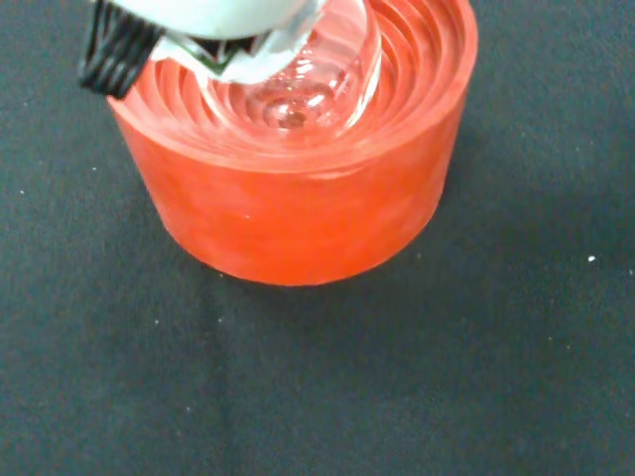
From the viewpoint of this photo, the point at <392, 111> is 15.3 centimetres away.
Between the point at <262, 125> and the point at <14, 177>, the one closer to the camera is the point at <262, 125>.
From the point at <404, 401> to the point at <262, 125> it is 8.0 centimetres.
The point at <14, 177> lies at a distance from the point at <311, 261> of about 10.3 centimetres.
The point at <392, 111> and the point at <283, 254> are 4.6 centimetres apart.
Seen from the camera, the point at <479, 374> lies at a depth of 15.6 centimetres.
